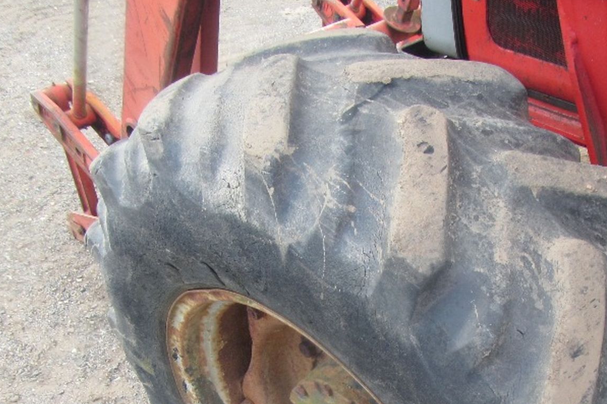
the red metal bracket near [78, 142] distance from viewpoint	2.45 m
